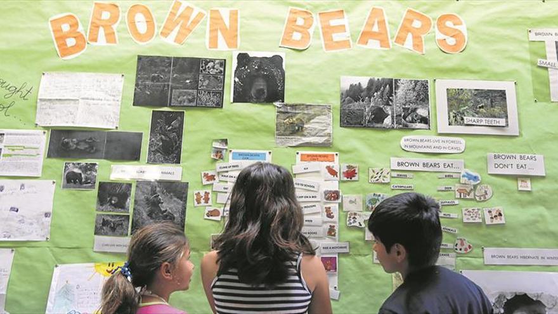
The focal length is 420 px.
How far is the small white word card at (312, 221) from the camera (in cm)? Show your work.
Endpoints: (304, 221), (322, 221)
True size: about 7.3 cm
Size in the image = 322 - 304 = 18 px
Depth = focal length * true size / size in the image = 420 * 7.3 / 18 = 170.3 cm
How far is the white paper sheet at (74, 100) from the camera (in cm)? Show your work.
Endpoints: (37, 98), (121, 101)
True size: about 34.2 cm
Size in the image = sqrt((121 - 37)^2 + (101 - 98)^2) = 84 px
Depth = focal length * true size / size in the image = 420 * 34.2 / 84 = 171.0 cm
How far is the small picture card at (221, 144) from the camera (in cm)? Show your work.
Endpoints: (212, 143), (228, 143)
True size: about 6.4 cm
Size in the image = 228 - 212 = 16 px
Depth = focal length * true size / size in the image = 420 * 6.4 / 16 = 168.0 cm
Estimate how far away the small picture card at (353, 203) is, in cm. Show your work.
Endpoints: (341, 203), (363, 203)
True size: about 8.3 cm
Size in the image = 363 - 341 = 22 px
Depth = focal length * true size / size in the image = 420 * 8.3 / 22 = 158.5 cm
